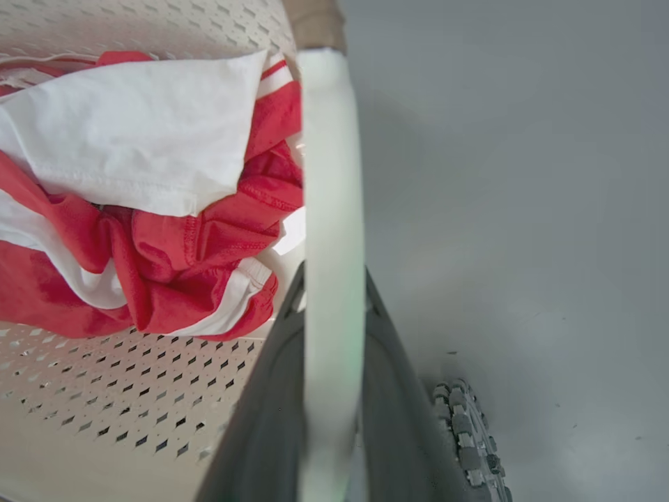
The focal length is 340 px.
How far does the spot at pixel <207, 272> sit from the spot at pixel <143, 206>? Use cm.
Looks like 5.7 cm.
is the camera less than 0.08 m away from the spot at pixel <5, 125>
No.
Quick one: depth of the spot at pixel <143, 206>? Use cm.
About 20.1 cm.
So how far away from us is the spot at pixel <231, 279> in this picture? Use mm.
Its depth is about 232 mm.
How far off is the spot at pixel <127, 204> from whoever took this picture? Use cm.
I'd say 20.1 cm.
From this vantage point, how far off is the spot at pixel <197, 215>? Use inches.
It's roughly 8.3 in from the lens.
